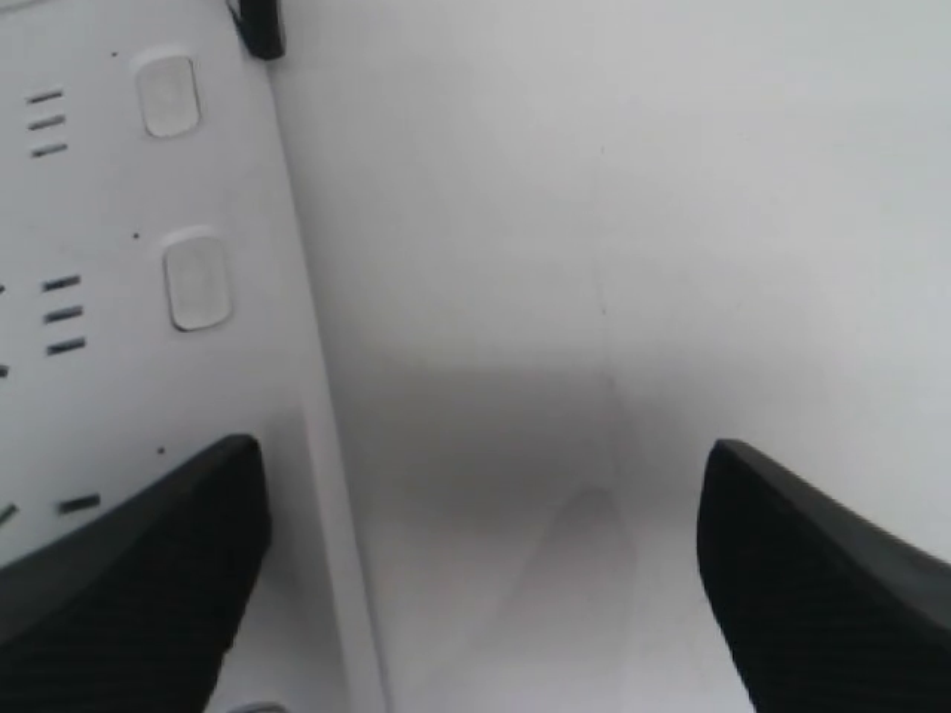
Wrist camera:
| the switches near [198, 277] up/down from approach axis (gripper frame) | up by 34 millimetres |
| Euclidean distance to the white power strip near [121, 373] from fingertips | 70 millimetres |
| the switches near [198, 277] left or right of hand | left |
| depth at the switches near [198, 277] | 136 millimetres |
